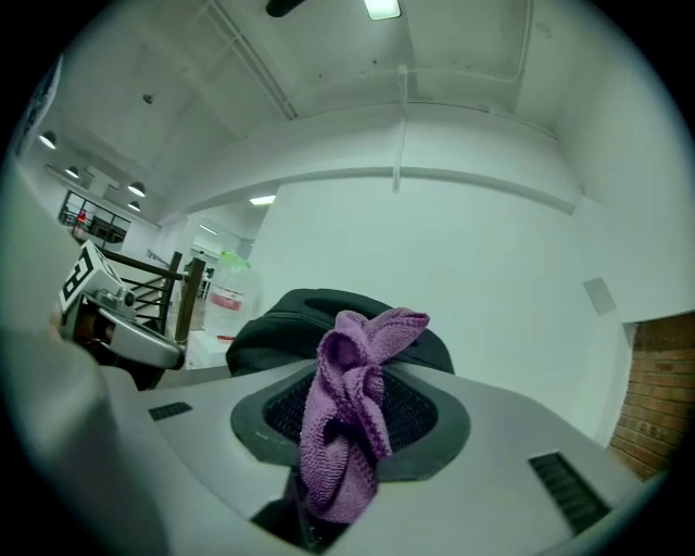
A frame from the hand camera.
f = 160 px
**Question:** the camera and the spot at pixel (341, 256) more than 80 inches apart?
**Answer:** No

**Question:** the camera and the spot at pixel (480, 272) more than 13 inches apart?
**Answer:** Yes

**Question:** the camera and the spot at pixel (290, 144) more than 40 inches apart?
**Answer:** Yes

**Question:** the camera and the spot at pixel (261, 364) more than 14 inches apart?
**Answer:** No

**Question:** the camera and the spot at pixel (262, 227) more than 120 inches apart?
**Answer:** No

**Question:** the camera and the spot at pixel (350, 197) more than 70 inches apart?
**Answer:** No

